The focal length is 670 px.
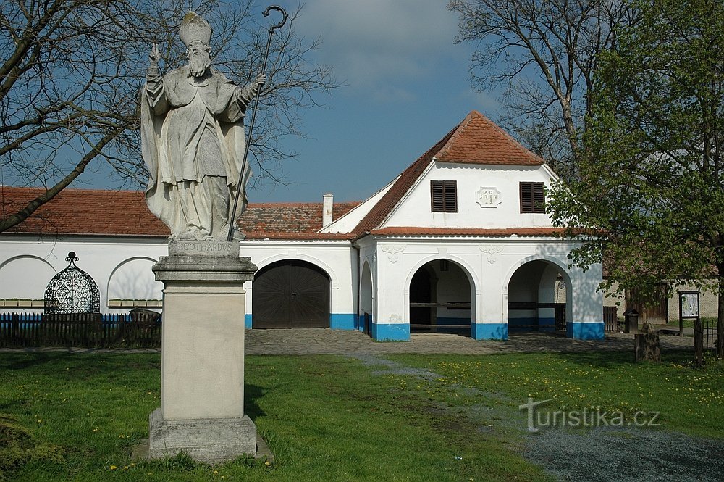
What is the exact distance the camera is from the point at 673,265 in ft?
43.4

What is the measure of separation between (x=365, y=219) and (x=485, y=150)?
6.66 metres

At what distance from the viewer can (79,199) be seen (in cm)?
2934

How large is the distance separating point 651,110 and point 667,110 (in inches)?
13.1

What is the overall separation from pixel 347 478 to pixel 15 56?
403 inches

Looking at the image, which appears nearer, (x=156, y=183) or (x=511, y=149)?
(x=156, y=183)

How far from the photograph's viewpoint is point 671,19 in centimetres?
1448

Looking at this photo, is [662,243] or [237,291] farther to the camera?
[662,243]

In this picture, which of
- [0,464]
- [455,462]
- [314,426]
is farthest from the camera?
[314,426]

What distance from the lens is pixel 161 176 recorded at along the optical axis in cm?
684

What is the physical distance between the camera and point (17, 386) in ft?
35.5

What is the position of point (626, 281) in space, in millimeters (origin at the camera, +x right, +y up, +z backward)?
(5406, -828, -13734)

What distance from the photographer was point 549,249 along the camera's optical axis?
22266mm

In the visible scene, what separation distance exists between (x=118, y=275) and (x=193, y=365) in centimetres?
2274

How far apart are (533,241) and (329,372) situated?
10931 mm

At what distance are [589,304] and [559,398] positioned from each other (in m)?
12.3

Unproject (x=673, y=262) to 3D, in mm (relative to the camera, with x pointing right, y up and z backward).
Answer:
(6089, -424, -13133)

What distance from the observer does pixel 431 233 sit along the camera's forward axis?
860 inches

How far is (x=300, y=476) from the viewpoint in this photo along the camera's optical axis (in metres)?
5.96

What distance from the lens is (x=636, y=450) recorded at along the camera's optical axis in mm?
7547

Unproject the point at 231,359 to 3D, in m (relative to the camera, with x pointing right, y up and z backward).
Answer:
(-1.26, -1.14, -6.48)

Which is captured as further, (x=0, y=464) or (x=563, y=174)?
(x=563, y=174)

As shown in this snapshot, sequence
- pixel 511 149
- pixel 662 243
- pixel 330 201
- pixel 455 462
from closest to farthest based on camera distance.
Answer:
pixel 455 462 → pixel 662 243 → pixel 511 149 → pixel 330 201
